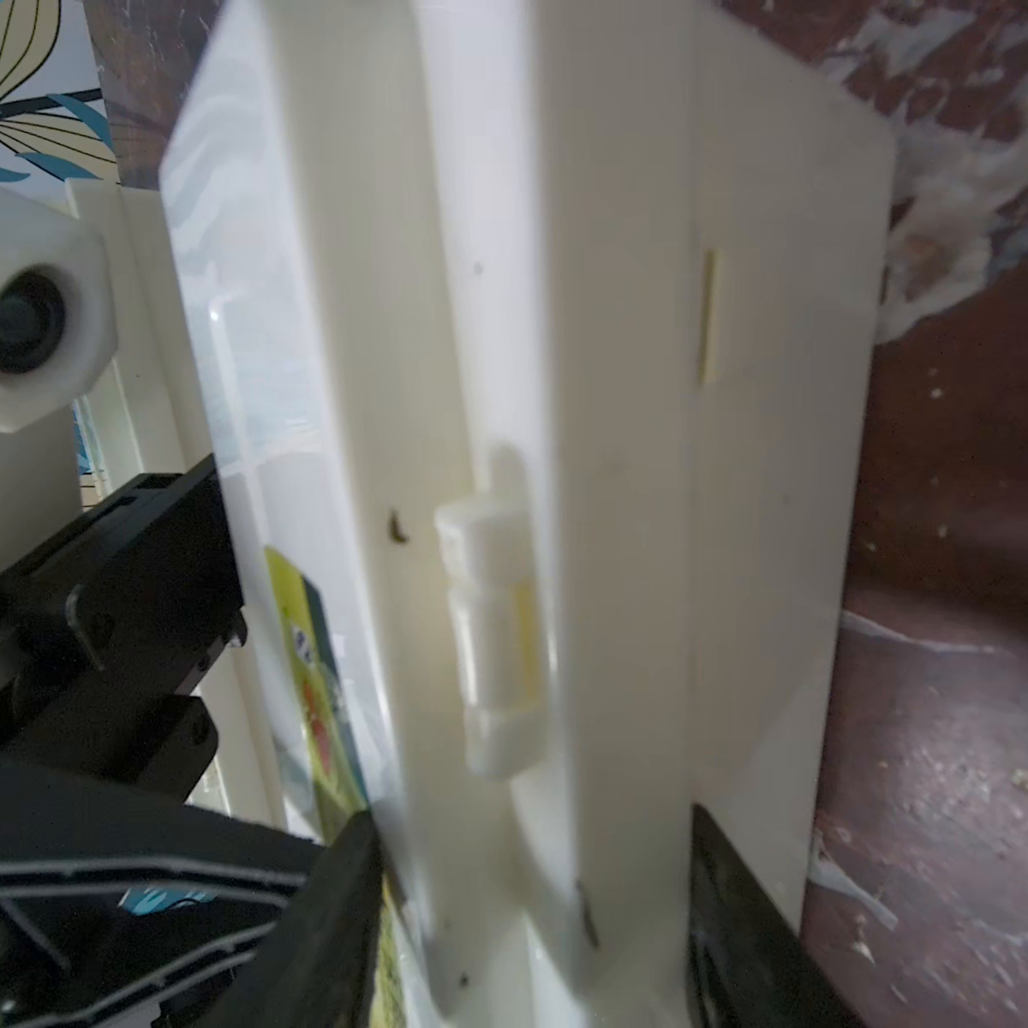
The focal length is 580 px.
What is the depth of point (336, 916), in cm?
6.9
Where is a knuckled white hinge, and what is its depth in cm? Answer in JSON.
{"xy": [498, 640], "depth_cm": 6.5}
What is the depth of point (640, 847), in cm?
7.6
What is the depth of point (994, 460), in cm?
9.6
